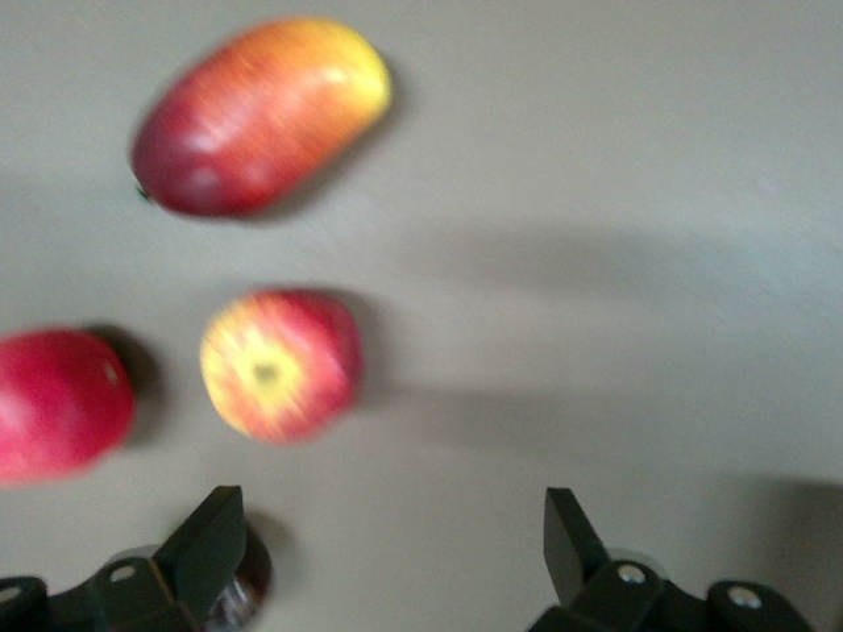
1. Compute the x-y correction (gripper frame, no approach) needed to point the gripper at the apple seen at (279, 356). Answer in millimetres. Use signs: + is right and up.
-51, 43
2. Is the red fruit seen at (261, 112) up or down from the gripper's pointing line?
up
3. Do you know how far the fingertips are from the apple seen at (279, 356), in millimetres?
86
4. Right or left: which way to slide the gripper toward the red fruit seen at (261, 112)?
left
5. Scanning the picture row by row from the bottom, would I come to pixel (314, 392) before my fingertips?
No
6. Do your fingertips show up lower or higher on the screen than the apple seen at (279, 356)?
Lower
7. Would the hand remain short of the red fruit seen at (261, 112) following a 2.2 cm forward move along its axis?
Yes
